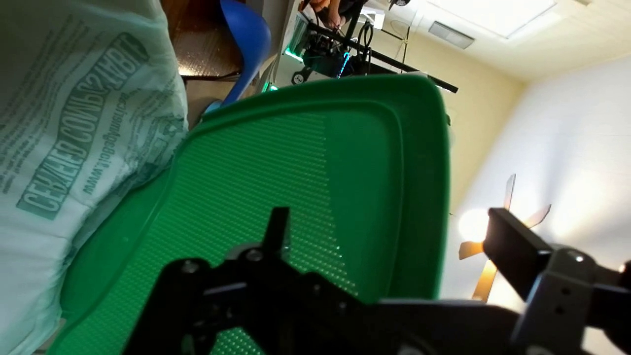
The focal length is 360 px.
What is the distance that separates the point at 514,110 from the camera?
3208 mm

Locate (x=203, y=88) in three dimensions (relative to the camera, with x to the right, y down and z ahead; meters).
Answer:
(-0.129, -0.102, 0.408)

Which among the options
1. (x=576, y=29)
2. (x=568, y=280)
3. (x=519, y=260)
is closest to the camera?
(x=568, y=280)

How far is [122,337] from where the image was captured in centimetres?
19.3

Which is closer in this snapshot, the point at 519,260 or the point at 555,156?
the point at 519,260

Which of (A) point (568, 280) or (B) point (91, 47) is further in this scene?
(B) point (91, 47)

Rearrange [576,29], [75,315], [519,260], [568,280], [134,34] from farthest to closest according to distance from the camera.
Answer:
[576,29] → [75,315] → [134,34] → [519,260] → [568,280]

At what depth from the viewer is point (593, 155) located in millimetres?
2262

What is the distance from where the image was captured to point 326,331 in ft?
0.261

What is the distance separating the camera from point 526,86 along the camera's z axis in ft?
10.440

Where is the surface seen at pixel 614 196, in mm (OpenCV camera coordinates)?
(1660, 103, 2029)

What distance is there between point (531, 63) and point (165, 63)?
3.369m

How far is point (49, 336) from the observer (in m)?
0.222

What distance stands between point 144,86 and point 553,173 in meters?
2.888

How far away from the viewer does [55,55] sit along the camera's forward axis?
0.193 meters

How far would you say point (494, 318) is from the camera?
90mm

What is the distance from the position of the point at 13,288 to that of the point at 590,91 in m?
3.101

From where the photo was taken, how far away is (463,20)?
2870 millimetres

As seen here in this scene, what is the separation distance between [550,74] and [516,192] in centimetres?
101.3

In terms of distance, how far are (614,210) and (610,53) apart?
109.8 cm

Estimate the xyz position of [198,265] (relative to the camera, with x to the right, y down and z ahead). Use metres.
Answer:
(-0.036, 0.026, 0.107)

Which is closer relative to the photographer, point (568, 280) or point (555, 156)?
point (568, 280)

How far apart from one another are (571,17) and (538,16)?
20.2cm
